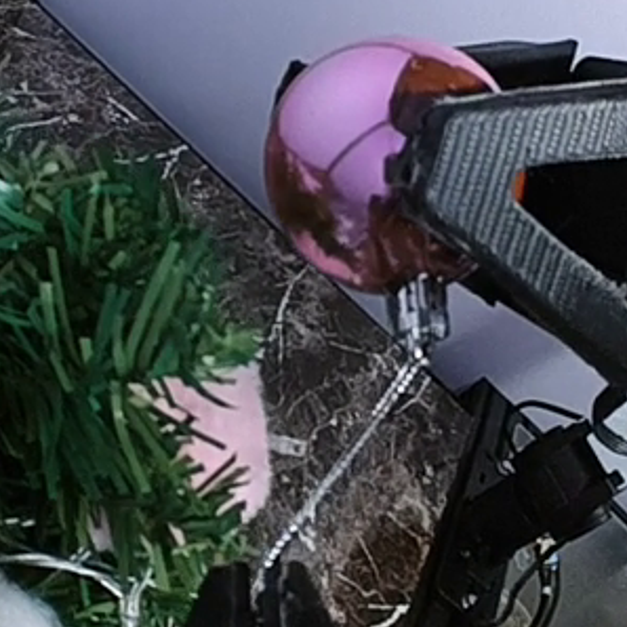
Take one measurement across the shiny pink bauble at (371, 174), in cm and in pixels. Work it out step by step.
Real span ~ 4.5 cm
Endpoints: (354, 287), (392, 38)
Span in pixels = sqrt((392 - 354)**2 + (287 - 38)**2) = 252 px
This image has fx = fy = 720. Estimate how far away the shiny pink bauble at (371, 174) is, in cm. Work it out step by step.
Depth = focal length * real span / span in pixels = 720 * 4.5 / 252 = 12.9 cm
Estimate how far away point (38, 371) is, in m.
0.127
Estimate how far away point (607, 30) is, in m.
0.595
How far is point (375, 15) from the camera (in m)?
0.691
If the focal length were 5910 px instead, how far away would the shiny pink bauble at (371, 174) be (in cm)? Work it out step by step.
Depth = focal length * real span / span in pixels = 5910 * 4.5 / 252 = 105.5 cm
